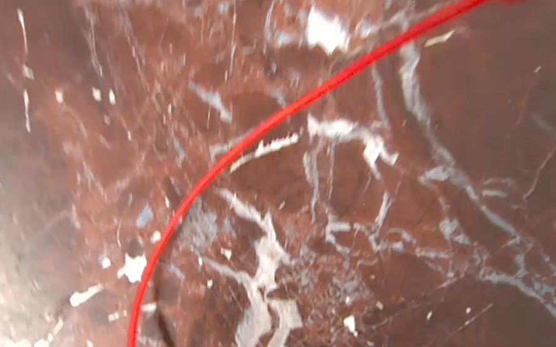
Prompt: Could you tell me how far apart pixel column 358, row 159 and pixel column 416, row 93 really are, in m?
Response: Estimated: 0.04 m.

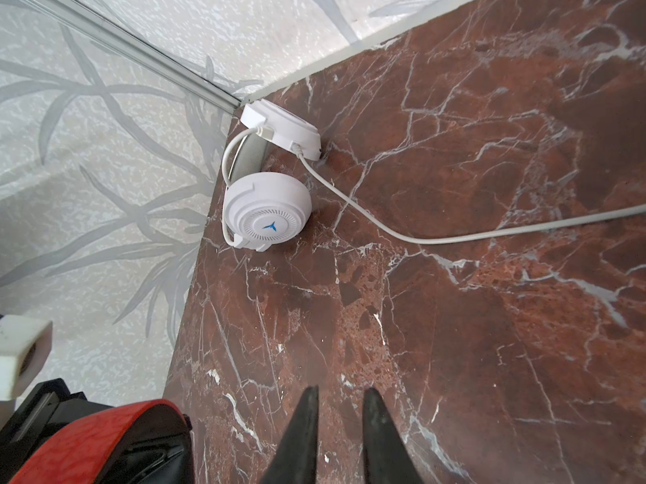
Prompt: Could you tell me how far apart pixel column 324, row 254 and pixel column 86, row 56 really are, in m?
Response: Estimated: 0.58 m.

